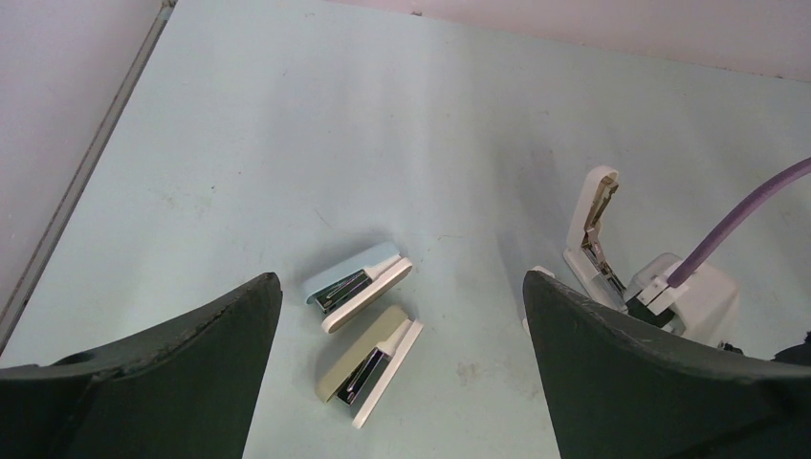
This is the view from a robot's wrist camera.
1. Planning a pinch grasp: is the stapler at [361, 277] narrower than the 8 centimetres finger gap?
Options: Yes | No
Yes
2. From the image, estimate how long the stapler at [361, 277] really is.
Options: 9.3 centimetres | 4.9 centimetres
9.3 centimetres
